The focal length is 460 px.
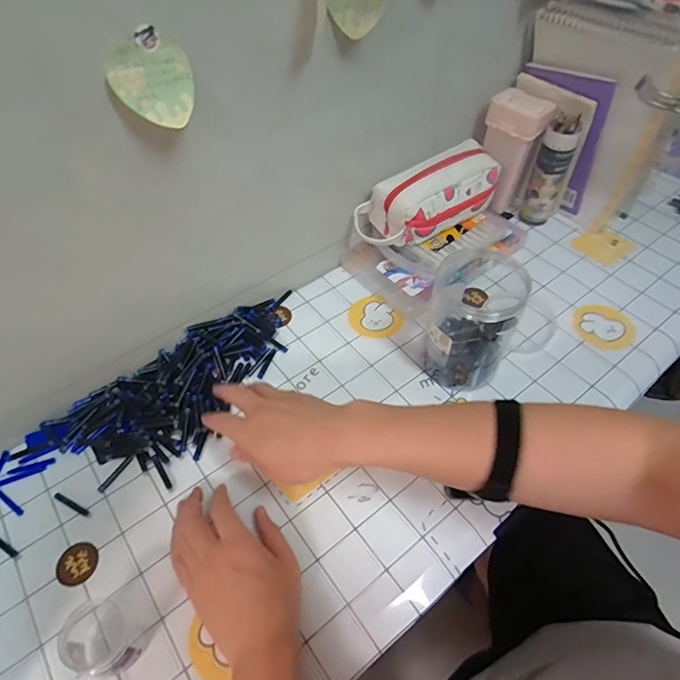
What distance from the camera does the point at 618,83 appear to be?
0.640 metres

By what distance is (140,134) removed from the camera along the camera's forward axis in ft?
1.497

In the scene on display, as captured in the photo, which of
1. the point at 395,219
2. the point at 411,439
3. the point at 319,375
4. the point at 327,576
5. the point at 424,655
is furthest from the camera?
the point at 424,655

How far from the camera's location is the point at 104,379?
0.583 metres

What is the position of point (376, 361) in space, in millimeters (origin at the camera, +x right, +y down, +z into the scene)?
(48, 29, 607)

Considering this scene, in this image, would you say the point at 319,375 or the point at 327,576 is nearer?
the point at 327,576

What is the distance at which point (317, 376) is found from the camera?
1.958ft

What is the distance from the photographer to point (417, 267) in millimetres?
666

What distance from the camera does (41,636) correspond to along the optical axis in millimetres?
420

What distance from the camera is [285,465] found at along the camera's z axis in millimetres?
394

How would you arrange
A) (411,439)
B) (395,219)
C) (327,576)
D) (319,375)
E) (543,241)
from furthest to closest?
(543,241)
(395,219)
(319,375)
(327,576)
(411,439)

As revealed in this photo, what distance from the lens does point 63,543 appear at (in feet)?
1.550

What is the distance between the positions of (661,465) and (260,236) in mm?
515

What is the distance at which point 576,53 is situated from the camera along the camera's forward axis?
0.646 m

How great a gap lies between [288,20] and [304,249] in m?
0.290

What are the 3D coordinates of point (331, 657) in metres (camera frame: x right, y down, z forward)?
(-0.008, 0.284, 0.408)

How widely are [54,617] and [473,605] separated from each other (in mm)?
947

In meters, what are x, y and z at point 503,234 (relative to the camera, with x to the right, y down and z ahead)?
(0.261, -0.168, 0.727)

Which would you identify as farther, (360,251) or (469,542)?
(360,251)

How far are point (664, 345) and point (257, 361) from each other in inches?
21.97

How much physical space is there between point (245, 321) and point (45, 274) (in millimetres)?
240

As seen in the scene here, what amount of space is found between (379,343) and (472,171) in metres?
0.291

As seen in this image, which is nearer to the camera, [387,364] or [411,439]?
[411,439]
